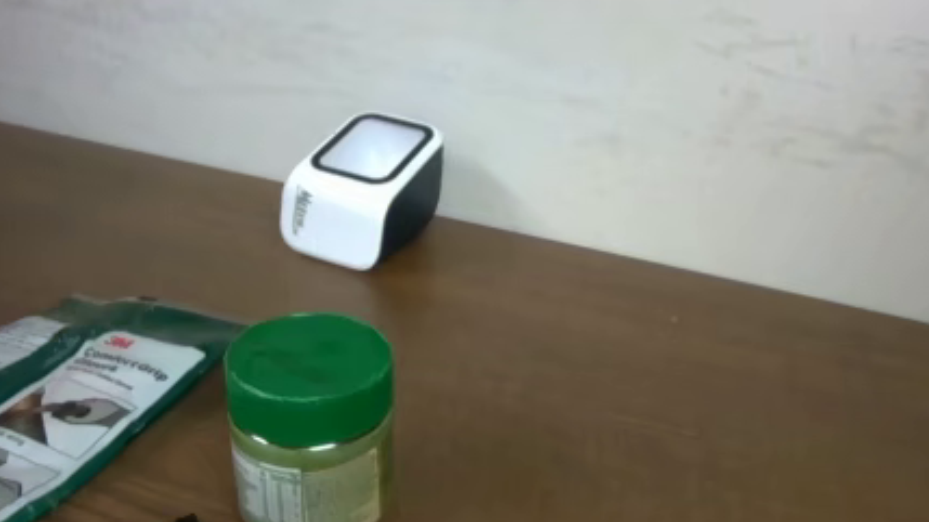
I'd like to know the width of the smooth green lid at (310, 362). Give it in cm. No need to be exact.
6cm
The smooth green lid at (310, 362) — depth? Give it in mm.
279mm
